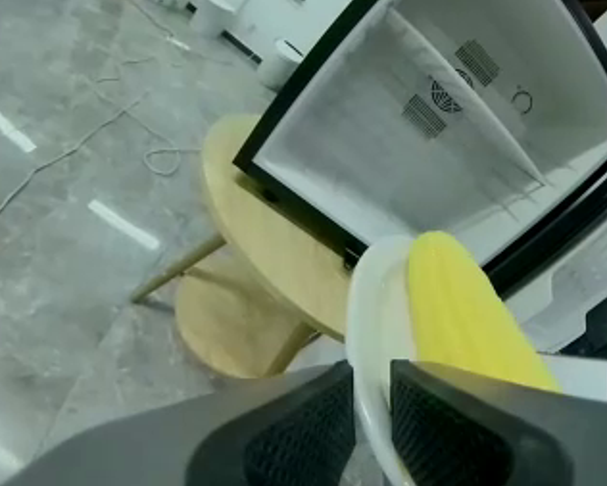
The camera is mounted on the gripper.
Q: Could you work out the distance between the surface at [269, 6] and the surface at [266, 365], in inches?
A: About 153.8 inches.
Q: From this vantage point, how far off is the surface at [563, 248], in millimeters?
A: Approximately 321 millimeters.
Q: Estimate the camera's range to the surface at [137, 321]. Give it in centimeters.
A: Somewhere near 89.5 centimeters.
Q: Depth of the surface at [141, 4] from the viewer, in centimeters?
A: It's 237.4 centimeters away.
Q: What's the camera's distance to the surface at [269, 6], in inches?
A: Maybe 117.3 inches.
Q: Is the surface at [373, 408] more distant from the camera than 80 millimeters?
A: yes
